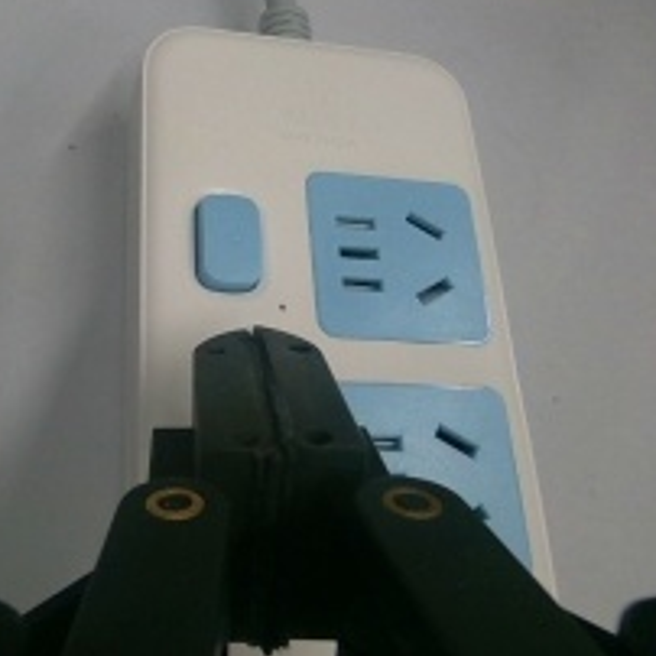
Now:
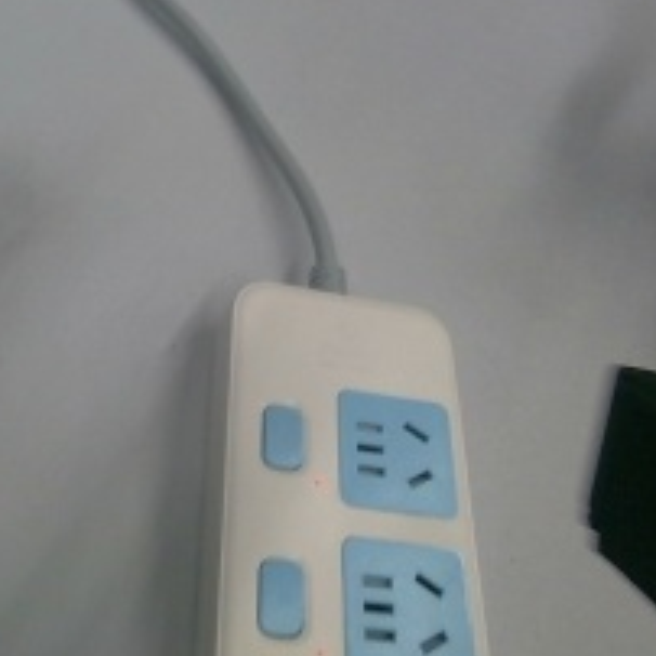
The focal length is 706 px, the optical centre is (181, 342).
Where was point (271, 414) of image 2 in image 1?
[207, 210]
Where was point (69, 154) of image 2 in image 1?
out of view
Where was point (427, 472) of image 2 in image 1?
[443, 281]
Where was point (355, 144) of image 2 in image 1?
out of view
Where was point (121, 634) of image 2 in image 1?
[14, 549]
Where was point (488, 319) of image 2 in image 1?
[508, 89]
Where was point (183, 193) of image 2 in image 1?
out of view
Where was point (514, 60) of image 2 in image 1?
out of view
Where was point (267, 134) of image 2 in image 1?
out of view
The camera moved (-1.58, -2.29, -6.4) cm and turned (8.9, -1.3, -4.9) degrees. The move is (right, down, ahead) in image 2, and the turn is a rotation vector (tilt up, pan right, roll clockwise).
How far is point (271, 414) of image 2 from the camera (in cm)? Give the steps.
Same point in image 1: (207, 210)
Lens distortion: small
With the camera's turn undone = (207, 210) rotated by (-8.9, 1.3, 4.9) degrees = (229, 324)
Disparity in y = 324 - 414 = -90 px
Pixels from centre = 324 - 342 = -18 px
Depth = (focal length * move down - pixels from centre * move ahead) / disparity = (706 * (-2.29) - (-18) * (-6.4)) / (-90) = (-1616.74 - 115.2) / (-90) = -1731.94 / (-90) = 19.2 cm
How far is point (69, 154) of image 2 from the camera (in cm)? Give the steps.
Same point in image 1: out of view, so can't triangulate
Depth by eye ≈ 26.2 cm
